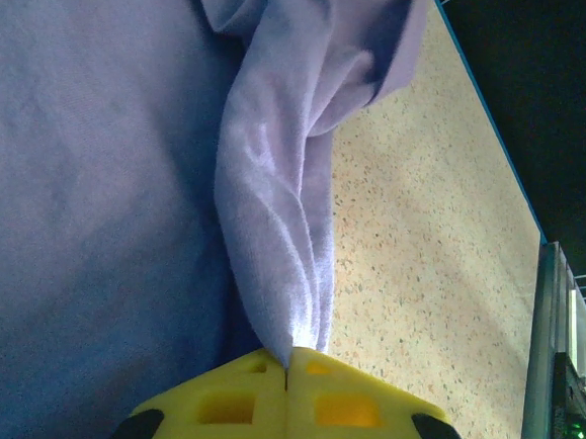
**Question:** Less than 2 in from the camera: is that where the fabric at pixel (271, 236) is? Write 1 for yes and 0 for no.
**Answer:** 0

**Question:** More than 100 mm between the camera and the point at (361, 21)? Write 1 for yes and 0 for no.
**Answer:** 1

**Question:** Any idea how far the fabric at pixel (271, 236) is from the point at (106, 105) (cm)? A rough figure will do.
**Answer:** approximately 7 cm

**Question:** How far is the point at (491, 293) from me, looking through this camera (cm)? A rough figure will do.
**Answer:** approximately 32 cm

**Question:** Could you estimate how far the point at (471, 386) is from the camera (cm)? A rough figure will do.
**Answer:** approximately 25 cm

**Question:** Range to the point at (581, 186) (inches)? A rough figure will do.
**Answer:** approximately 21 in

